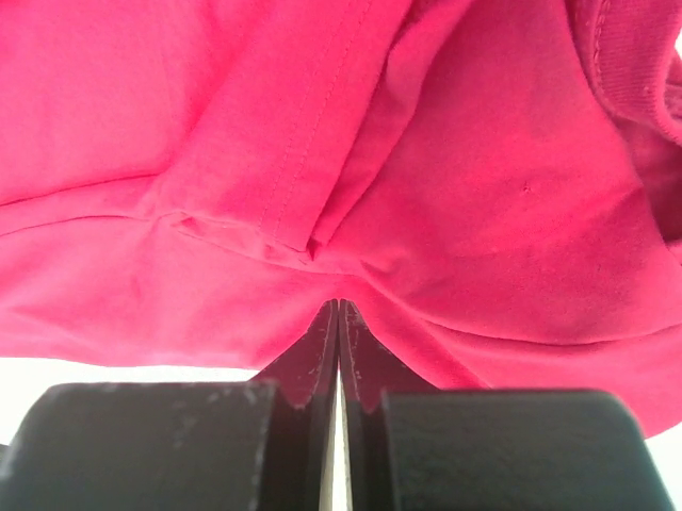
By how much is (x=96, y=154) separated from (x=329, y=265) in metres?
0.130

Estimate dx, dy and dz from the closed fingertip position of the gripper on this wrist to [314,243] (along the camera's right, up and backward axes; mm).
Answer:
(-10, 25, -20)

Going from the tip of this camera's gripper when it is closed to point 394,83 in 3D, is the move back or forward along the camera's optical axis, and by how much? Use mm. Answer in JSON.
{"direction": "back", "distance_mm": 21}

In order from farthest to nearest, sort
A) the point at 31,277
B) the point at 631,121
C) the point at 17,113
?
the point at 31,277, the point at 17,113, the point at 631,121

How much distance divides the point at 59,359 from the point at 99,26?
0.251 metres

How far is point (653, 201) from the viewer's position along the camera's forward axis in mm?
129

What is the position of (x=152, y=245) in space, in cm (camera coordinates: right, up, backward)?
(-9.3, 0.8, -20.4)

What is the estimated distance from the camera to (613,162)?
0.124 metres

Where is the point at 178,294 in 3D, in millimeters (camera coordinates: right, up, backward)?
(-86, -17, -217)

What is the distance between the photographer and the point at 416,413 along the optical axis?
3.2 cm

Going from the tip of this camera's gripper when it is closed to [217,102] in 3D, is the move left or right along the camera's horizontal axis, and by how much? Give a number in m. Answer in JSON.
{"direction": "left", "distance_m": 0.044}

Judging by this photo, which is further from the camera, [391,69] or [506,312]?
[506,312]

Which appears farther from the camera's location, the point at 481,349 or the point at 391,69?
the point at 481,349

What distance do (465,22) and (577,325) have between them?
103mm

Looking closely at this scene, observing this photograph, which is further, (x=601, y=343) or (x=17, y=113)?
(x=17, y=113)

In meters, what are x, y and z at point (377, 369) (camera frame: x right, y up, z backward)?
(0.007, -0.022, -0.085)

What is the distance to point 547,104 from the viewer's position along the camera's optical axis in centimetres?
12.3

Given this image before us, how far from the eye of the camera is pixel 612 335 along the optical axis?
5.32 inches

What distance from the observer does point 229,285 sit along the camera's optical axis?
0.674 feet

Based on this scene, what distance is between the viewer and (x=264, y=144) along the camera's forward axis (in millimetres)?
151

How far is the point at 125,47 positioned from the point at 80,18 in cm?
2.1

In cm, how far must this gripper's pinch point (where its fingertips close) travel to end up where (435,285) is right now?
4.0

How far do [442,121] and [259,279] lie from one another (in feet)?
0.360

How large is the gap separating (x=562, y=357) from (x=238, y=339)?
0.153 metres

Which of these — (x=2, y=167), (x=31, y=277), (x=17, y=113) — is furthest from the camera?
(x=31, y=277)

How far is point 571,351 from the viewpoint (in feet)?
0.464

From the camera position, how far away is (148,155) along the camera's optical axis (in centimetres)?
19.1
